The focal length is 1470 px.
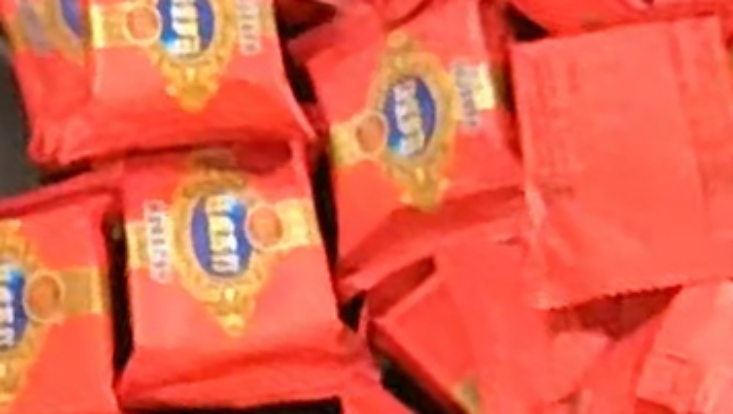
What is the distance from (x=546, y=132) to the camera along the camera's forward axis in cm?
38.5

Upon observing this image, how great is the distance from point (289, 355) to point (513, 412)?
65mm

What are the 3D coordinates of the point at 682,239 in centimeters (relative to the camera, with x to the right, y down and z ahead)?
(7.8, 0.8, 36.9)

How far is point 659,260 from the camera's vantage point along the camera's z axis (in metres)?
0.370

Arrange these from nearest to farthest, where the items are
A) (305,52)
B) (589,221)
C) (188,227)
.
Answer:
1. (589,221)
2. (188,227)
3. (305,52)

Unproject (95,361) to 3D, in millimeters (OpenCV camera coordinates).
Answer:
(-73, 42, 397)

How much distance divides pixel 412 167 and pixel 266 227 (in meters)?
0.045

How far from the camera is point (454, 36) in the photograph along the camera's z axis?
0.431 m

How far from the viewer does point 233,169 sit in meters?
0.428

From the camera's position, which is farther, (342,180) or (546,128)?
(342,180)

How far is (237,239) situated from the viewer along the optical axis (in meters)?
0.416

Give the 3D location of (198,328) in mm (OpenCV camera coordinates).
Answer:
(-46, 33, 402)

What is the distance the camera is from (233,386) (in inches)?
15.83

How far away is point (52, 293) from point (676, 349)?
168mm

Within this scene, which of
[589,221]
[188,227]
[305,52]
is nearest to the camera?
[589,221]

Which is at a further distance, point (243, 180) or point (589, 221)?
point (243, 180)

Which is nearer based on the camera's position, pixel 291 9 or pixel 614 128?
pixel 614 128

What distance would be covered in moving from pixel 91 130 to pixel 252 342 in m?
0.077

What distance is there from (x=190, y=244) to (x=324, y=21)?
3.70 inches

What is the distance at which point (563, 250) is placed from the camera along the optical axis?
0.377 meters

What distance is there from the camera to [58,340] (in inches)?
15.69

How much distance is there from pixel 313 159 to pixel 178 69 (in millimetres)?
48

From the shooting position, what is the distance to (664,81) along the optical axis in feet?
1.275
